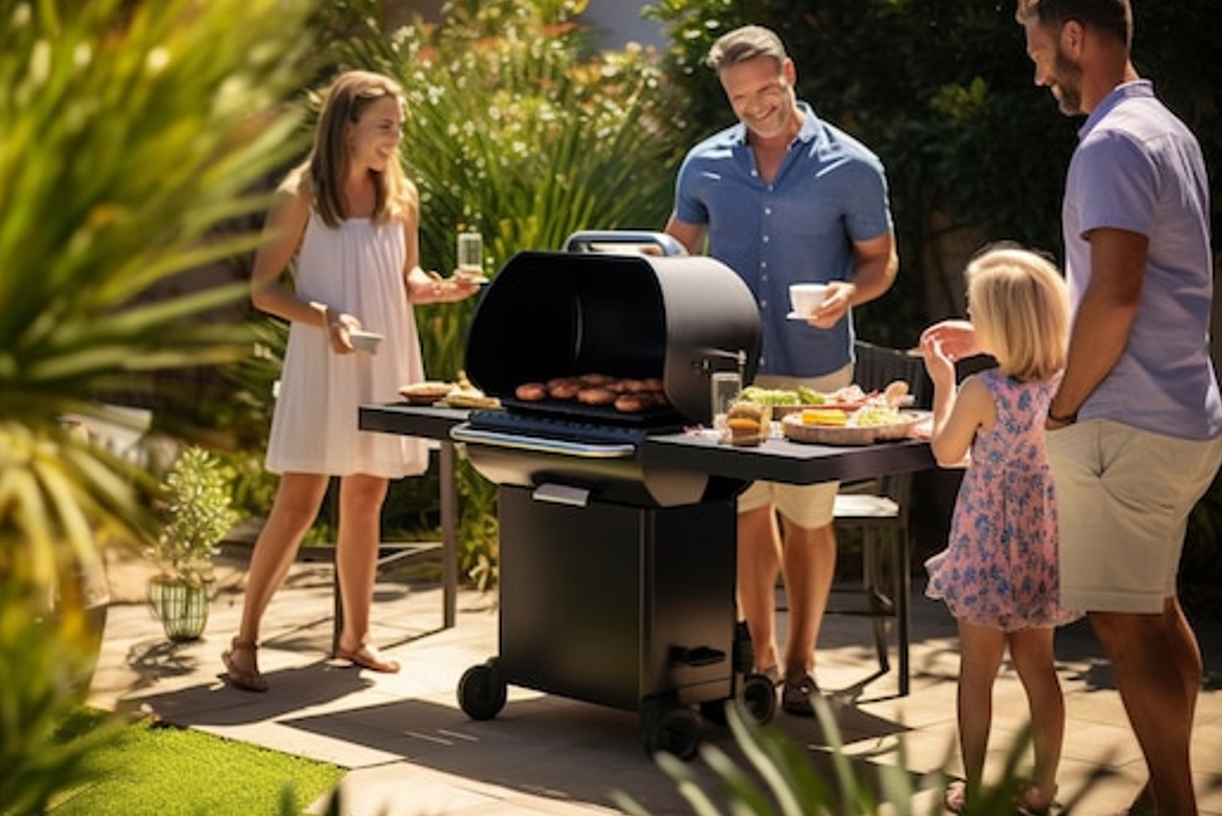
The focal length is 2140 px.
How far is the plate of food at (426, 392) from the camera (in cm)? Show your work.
Edge pixels: (401, 397), (454, 386)
Physical size: about 15.9 cm
Apparent size = sqrt((454 - 401)^2 + (397 - 386)^2) = 54 px
Depth = focal length * physical size / apparent size = 2140 * 15.9 / 54 = 630.1 cm
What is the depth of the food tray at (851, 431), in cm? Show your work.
Edge pixels: (781, 427), (915, 429)
Physical size: about 33.2 cm
Apparent size = sqrt((915 - 781)^2 + (429 - 427)^2) = 134 px
Depth = focal length * physical size / apparent size = 2140 * 33.2 / 134 = 530.2 cm
